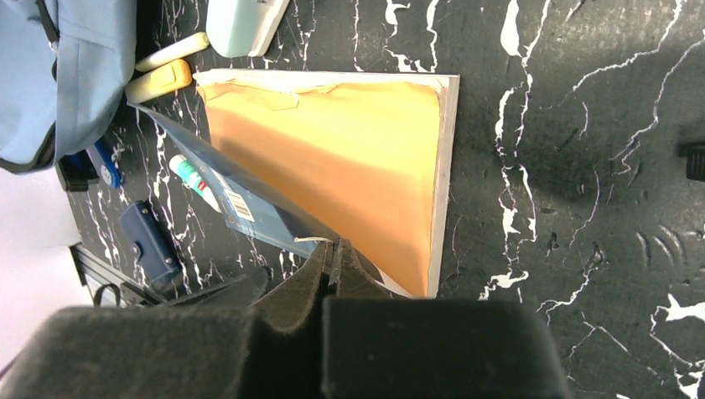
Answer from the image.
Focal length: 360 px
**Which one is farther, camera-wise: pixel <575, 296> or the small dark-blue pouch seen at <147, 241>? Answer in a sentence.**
Between pixel <575, 296> and the small dark-blue pouch seen at <147, 241>, the more distant from the lens is the small dark-blue pouch seen at <147, 241>.

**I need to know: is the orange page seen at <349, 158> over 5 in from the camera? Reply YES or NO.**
YES.

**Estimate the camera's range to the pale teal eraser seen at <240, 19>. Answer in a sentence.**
Along the camera's viewing axis, the pale teal eraser seen at <240, 19> is 9.3 in out.

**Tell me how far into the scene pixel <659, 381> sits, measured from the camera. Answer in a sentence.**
The depth of pixel <659, 381> is 7.3 in.

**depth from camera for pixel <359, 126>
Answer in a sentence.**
Pixel <359, 126> appears at a camera distance of 8.8 in.

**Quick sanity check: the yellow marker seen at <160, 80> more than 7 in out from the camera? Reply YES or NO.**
YES.

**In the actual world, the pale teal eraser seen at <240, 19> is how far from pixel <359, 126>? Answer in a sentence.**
The pale teal eraser seen at <240, 19> and pixel <359, 126> are 4.2 in apart.

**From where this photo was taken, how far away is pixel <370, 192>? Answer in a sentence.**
In this image, the depth of pixel <370, 192> is roughly 9.3 in.

